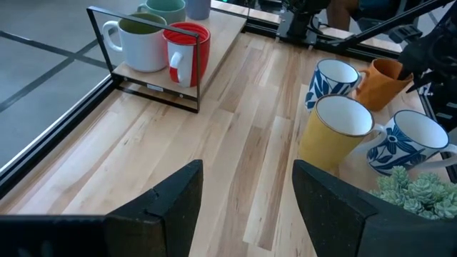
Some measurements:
Right now, the red mug located at (181, 43) is 34.6 cm from the gripper tips.
Projected onto the approach axis, the distance from the fingertips to the yellow mug located at (327, 132) comes to 23.8 cm.
The lateral correction needed for the yellow mug located at (327, 132) is to the right.
Relative to the end effector, the blue-grey ceramic mug located at (337, 78) falls on the right.
